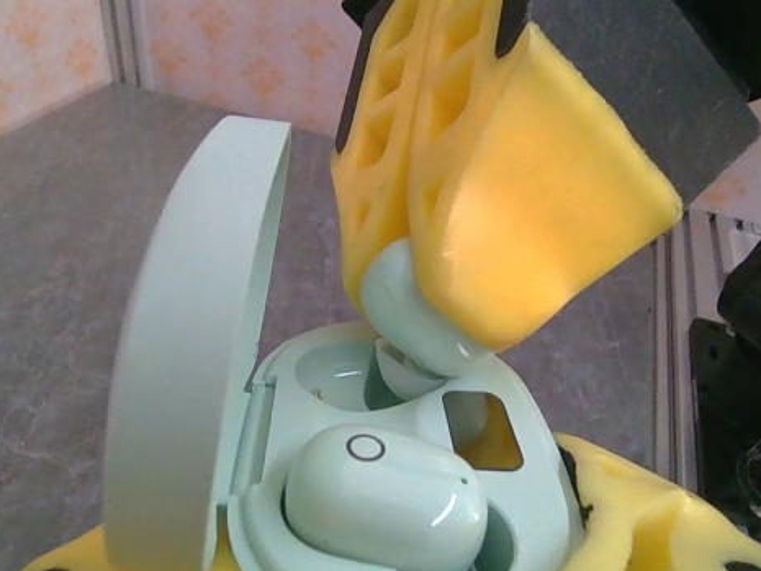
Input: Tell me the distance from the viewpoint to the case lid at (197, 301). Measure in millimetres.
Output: From the viewpoint of this photo, the case lid at (197, 301) is 55 mm away.
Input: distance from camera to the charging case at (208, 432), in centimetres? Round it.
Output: Looking through the camera, the charging case at (208, 432) is about 5 cm away.
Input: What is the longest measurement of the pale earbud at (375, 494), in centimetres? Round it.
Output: The estimated length of the pale earbud at (375, 494) is 2 cm.
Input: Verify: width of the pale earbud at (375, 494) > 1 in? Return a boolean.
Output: False
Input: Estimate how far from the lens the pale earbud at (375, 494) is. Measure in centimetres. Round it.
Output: The depth of the pale earbud at (375, 494) is 6 cm.
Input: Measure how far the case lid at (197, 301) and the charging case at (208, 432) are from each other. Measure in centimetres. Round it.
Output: The distance separating the case lid at (197, 301) and the charging case at (208, 432) is roughly 1 cm.
